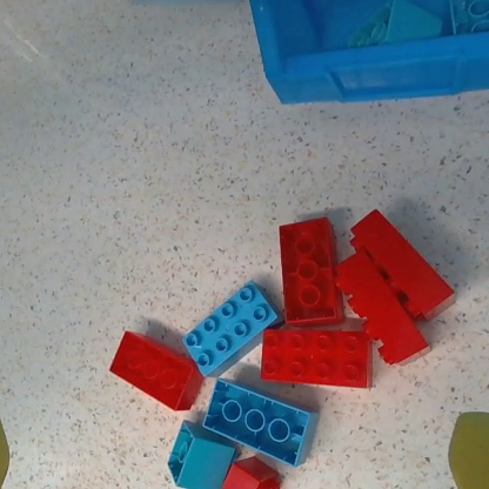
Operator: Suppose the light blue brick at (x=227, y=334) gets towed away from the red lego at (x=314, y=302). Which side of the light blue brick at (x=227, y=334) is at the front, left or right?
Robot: left
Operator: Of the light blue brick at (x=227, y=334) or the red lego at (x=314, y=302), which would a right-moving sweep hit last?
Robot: the red lego
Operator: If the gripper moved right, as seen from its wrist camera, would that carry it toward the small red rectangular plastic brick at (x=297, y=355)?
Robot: yes
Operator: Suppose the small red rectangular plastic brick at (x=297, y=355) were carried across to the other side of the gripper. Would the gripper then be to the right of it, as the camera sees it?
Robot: yes
